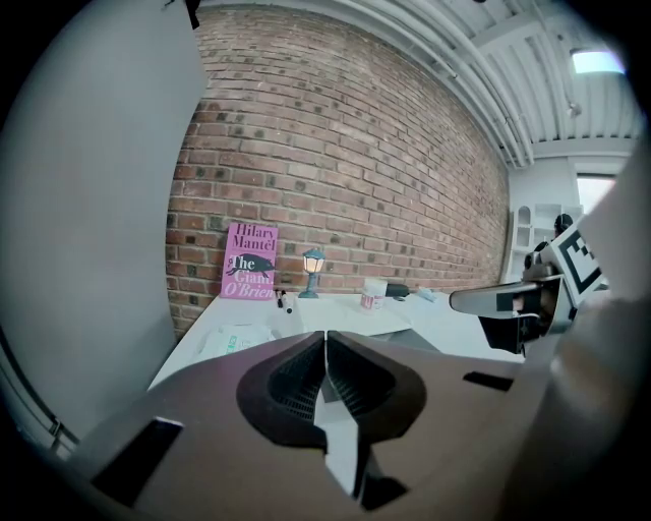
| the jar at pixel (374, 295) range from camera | 32.5 cm. |
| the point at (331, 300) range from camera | 37.2 cm. |
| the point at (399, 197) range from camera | 66.8 cm. |
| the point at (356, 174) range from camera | 58.5 cm. |
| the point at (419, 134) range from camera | 65.2 cm. |
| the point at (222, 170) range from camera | 43.5 cm. |
